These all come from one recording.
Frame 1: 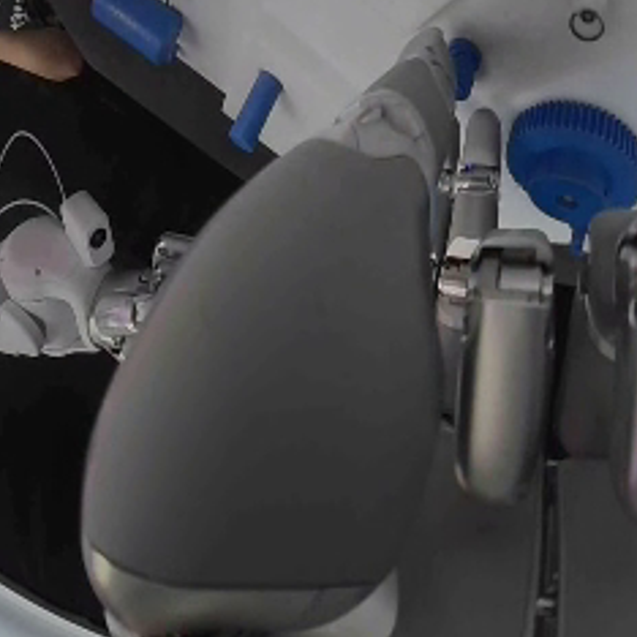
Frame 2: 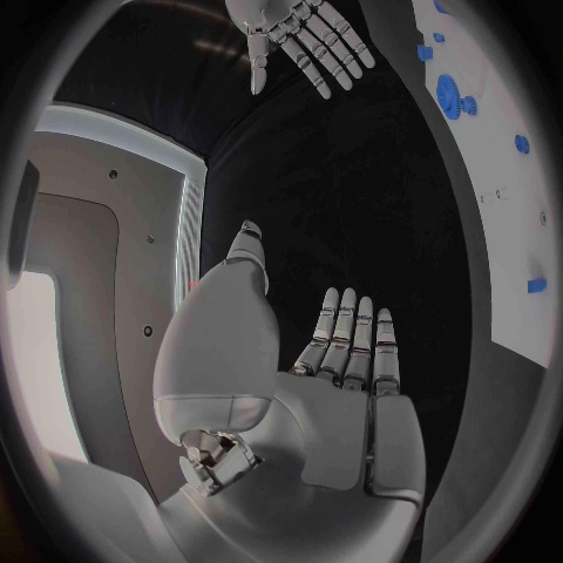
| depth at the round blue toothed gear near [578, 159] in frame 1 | 119 mm |
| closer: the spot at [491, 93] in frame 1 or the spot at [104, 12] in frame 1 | the spot at [491, 93] in frame 1 |
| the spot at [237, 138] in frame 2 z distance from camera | 1077 mm |
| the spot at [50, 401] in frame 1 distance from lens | 943 mm |
